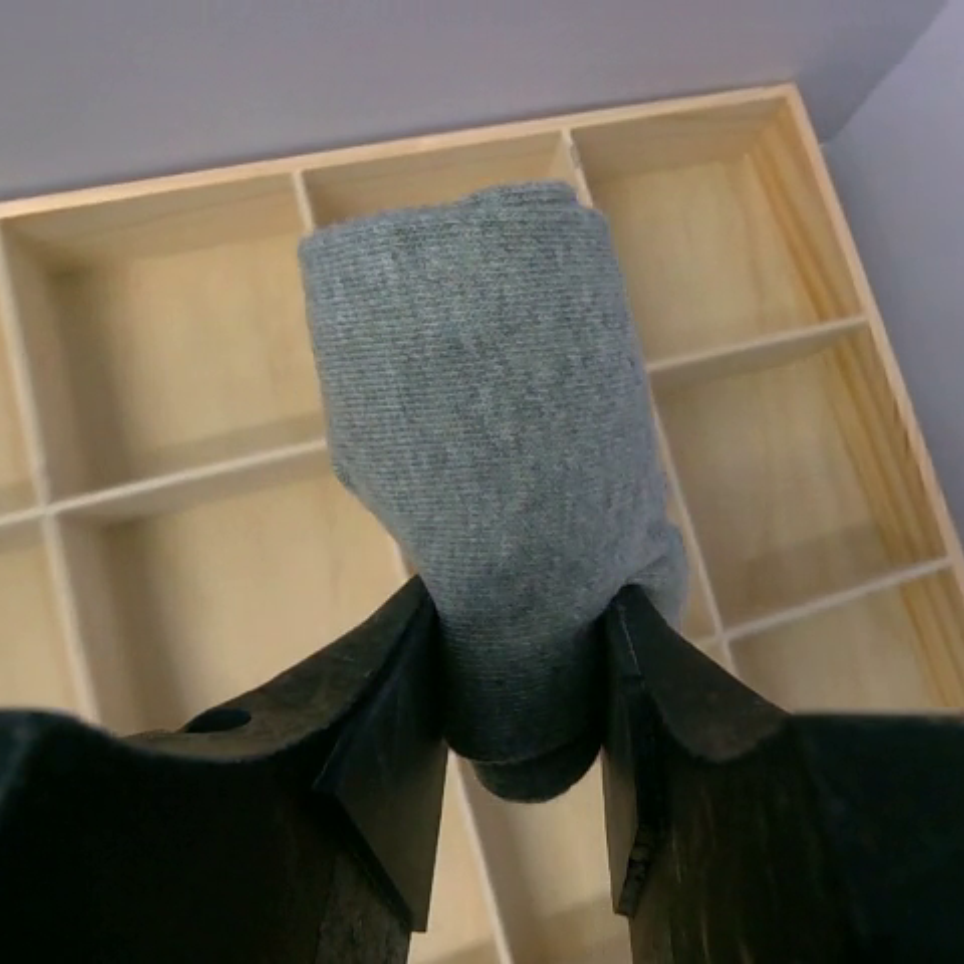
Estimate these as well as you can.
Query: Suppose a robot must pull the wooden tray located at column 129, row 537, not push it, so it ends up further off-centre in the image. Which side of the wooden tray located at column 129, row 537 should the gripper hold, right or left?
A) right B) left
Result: B
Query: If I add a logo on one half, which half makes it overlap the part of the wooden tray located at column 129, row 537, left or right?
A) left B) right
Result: A
